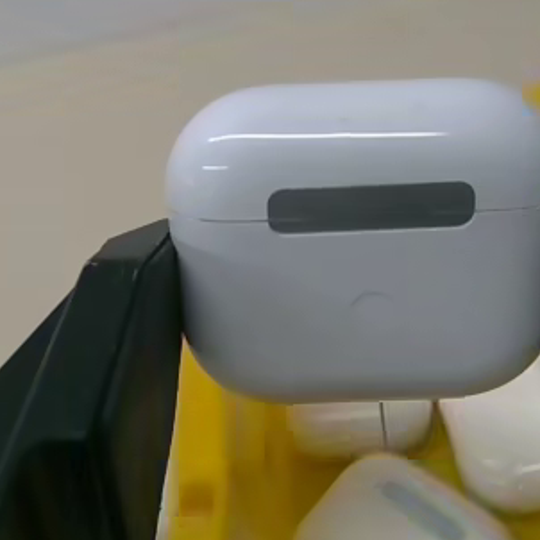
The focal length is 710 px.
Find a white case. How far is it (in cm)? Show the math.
Pixel: (365, 229)
Opposite edges: (359, 82), (371, 397)
Size in pixels = sqrt((371 - 359)^2 + (397 - 82)^2) = 315 px
Actual size ≈ 4.0 cm
Depth = focal length * actual size / size in pixels = 710 * 4.0 / 315 = 9.0 cm
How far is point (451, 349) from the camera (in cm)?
8.7
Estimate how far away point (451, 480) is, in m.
0.19
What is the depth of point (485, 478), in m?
0.17
